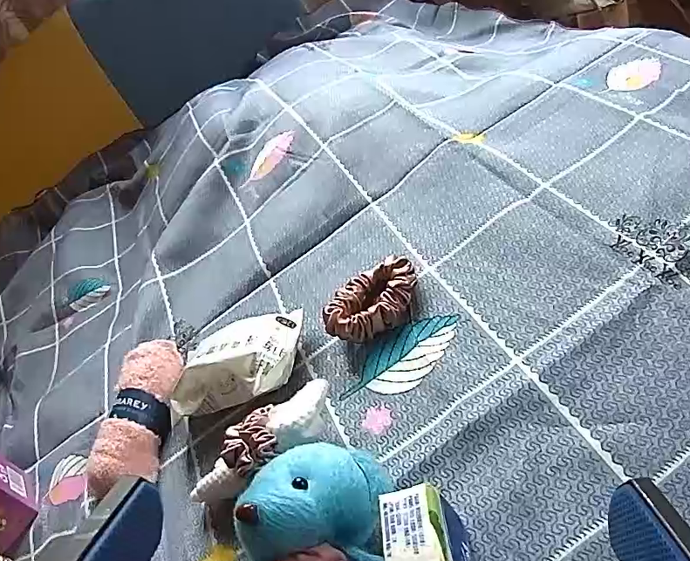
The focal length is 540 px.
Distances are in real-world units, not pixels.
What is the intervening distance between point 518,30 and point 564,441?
0.65 m

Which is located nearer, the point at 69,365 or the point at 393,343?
the point at 393,343

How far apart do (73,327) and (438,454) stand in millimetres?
535

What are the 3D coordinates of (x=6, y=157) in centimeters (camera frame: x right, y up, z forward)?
(-67.7, 25.6, 89.8)

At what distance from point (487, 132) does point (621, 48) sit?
0.607ft

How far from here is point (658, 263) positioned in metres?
0.27

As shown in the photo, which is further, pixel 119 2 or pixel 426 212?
pixel 119 2

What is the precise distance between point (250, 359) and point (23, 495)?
276mm

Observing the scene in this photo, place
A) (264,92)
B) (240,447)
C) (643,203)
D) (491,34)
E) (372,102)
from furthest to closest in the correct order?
(491,34), (264,92), (372,102), (643,203), (240,447)

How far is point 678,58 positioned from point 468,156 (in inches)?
9.18

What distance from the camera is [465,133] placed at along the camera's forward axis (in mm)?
448

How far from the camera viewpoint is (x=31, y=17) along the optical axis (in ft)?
3.08

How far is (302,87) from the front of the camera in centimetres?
61.4

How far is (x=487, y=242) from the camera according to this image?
0.36m

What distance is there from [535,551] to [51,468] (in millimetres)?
427

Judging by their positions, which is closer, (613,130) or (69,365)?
(613,130)

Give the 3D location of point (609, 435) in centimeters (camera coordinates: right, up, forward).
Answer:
(12.4, -7.2, 22.4)

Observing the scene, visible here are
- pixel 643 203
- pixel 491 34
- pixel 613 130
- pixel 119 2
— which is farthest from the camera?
pixel 119 2

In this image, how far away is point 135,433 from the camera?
0.36 m

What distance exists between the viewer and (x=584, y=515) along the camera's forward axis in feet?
0.67

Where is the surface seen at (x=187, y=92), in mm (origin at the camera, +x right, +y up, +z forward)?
(-296, 350, 927)

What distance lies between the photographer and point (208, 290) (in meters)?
0.48

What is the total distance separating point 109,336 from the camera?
541 mm
